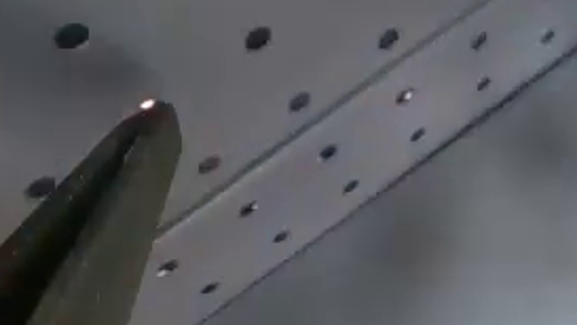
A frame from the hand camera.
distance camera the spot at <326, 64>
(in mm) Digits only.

151

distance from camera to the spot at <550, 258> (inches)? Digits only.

7.2

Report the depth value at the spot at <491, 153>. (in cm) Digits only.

20.0

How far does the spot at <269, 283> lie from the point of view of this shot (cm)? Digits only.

20.5

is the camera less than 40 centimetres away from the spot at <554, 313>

yes

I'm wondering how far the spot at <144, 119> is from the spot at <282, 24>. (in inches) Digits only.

1.3

